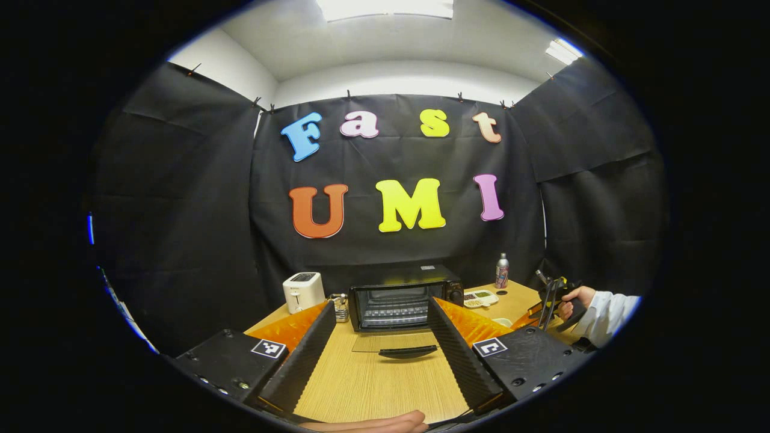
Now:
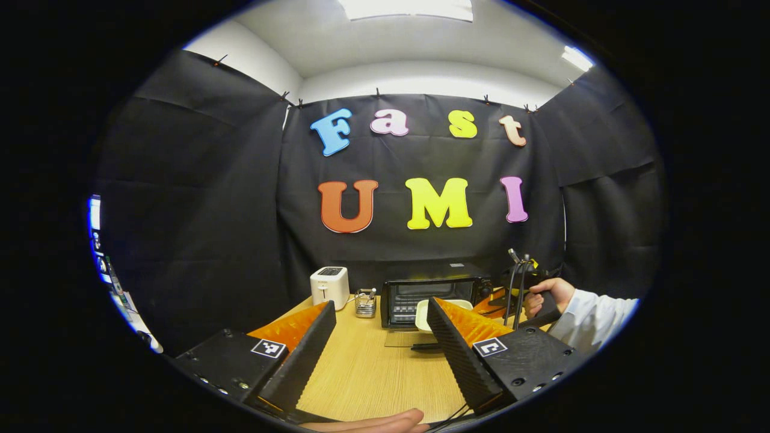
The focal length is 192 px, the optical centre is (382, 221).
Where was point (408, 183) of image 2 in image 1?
[378, 185]
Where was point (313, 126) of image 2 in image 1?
[283, 131]
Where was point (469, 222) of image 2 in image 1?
[442, 223]
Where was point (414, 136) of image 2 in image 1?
[385, 137]
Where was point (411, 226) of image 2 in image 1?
[383, 229]
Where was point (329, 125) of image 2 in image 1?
[299, 130]
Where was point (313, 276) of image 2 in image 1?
[285, 283]
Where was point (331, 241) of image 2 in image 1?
[304, 247]
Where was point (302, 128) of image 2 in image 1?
[273, 134]
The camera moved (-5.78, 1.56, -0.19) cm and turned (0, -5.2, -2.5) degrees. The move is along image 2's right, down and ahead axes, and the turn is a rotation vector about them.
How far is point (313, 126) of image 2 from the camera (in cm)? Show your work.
In image 1: (283, 131)
Lens distortion: too large to triangulate
Estimated depth ≈ 97.2 cm
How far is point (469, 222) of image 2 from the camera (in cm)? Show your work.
In image 1: (442, 223)
Lens distortion: small
With the camera's turn undone = (442, 223) rotated by (0, 5.2, 2.5) degrees = (462, 226)
Parallax in x = 462 - 469 = -7 px, too small to triangulate
Estimated depth ≈ 88.4 cm
